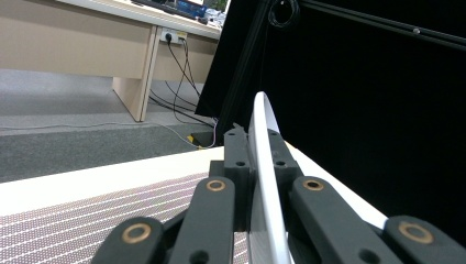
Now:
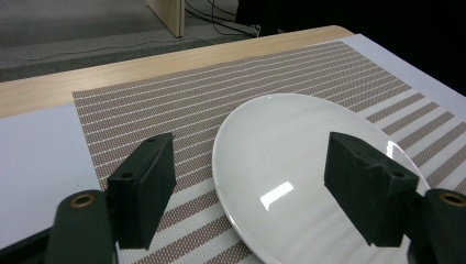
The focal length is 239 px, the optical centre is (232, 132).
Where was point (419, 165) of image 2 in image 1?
out of view
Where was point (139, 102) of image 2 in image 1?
[69, 231]
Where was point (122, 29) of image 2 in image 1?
[81, 109]
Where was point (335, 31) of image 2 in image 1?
hidden
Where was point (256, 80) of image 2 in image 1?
hidden
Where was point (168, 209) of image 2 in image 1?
out of view
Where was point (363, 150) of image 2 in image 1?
on the gripper
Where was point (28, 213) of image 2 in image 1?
out of view
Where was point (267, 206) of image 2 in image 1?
out of view
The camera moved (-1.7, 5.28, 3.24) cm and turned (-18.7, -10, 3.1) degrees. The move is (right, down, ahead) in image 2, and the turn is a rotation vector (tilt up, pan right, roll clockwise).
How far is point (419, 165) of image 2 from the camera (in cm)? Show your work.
In image 1: out of view, so can't triangulate
Depth ≈ 26.1 cm
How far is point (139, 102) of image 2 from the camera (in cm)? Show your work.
In image 1: (69, 231)
Lens distortion: small
With the camera's turn undone = (69, 231) rotated by (18.7, 10, -3.1) degrees = (136, 149)
Disparity in y = 149 - 102 = 47 px
Pixels from centre = 149 - 132 = 17 px
Depth = (focal length * move down - pixels from centre * move ahead) / disparity = (239 * 5.28 - 17 * 3.24) / 47 = (1261.92 - 55.08) / 47 = 1206.84 / 47 = 25.7 cm
